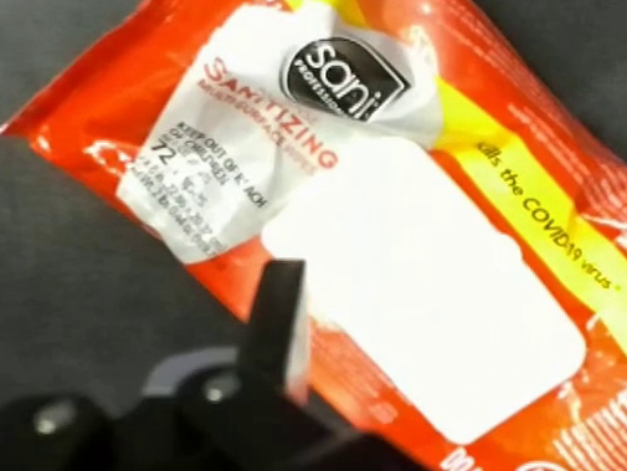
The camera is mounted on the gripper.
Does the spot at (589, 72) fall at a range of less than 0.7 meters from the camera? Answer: yep
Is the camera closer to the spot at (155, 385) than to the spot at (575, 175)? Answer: nope
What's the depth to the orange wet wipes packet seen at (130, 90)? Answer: 0.298 meters
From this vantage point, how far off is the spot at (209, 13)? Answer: 0.277 meters
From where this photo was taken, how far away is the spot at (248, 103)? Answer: 0.287 meters
